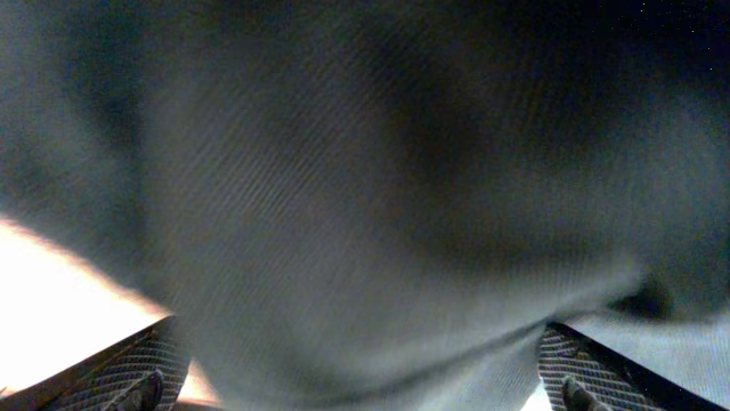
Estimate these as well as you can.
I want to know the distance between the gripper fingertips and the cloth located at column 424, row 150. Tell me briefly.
approx 2.0in
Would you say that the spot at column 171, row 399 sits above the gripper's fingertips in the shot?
no
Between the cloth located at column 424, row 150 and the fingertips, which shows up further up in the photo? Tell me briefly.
The cloth located at column 424, row 150 is further up in the photo.
